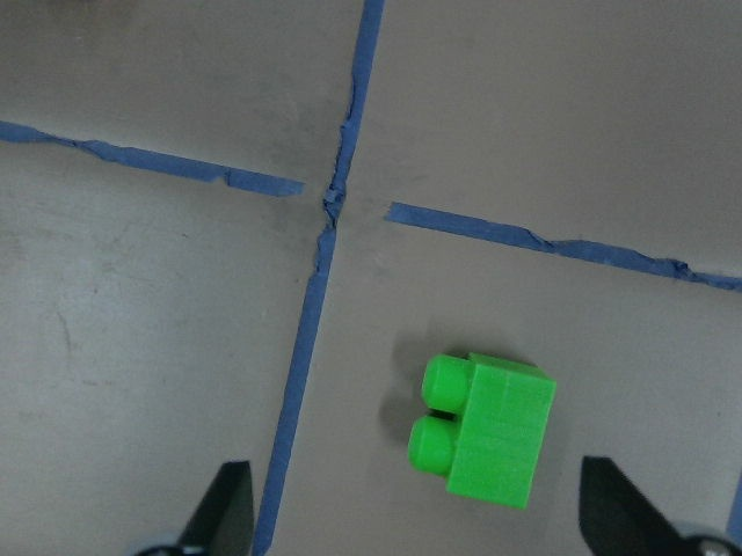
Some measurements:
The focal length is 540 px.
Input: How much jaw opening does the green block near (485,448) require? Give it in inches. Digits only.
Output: 2.3
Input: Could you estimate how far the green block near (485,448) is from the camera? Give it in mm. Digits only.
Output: 246
